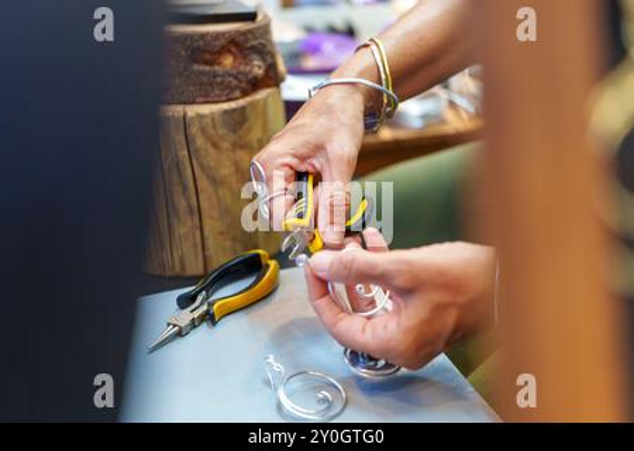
Prompt: depth from camera for the silver bangle bracelet
(in inches)
Response: Approx. 29.7 inches

Prompt: For this image, determine the depth of the spot at x=55, y=329. (in inches)
Response: Approx. 25.3 inches

Prompt: How far away from the viewer does the wooden tree stump at x=213, y=143 sit? (in inches)
Response: Approx. 30.3 inches

Prompt: How far are the silver bangle bracelet at x=355, y=82 and the black and yellow needle nose pliers at x=224, y=305 from each other? (in inches)
Response: Approx. 8.2 inches

Prompt: Depth estimate for the spot at x=76, y=190, please. (in inches)
Response: Approx. 26.3 inches

